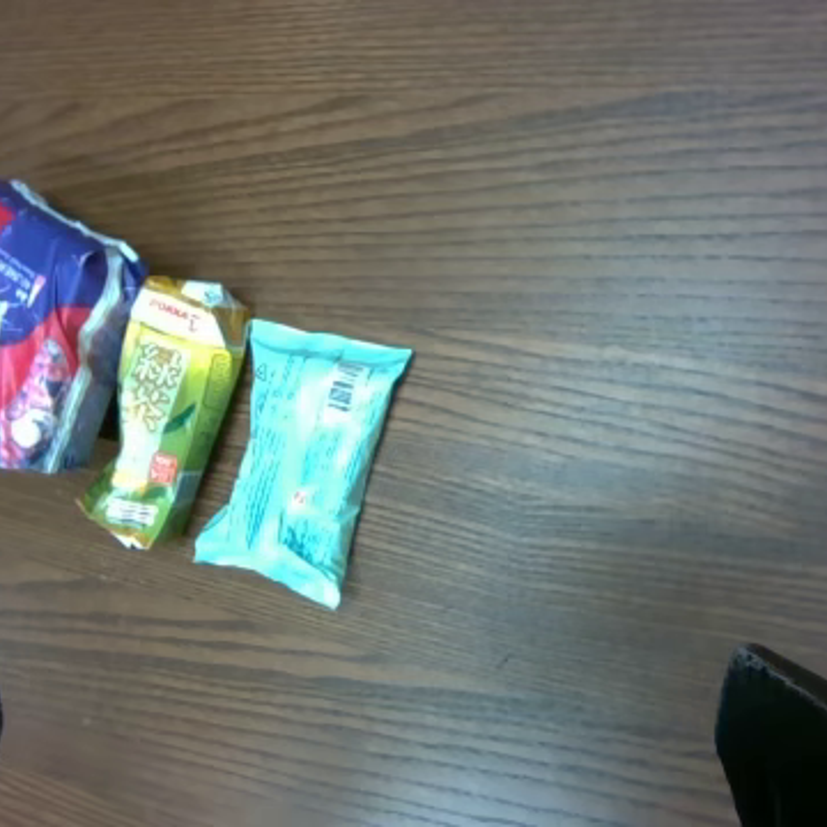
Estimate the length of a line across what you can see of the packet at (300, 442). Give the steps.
Real size ≈ 12.4 cm
Endpoints: (262, 573), (332, 335)
Apparent size = √((332 - 262)² + (573 - 335)²) = 248 px
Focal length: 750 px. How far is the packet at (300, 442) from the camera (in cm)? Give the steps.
Distance = focal length × real size / apparent size = 750 × 12.4 / 248 = 37.5 cm
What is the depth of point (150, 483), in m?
0.371
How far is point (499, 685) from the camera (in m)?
0.347
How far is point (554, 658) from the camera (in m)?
0.339
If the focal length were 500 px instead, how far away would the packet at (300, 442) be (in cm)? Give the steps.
Distance = focal length × real size / apparent size = 500 × 12.4 / 248 = 25.0 cm
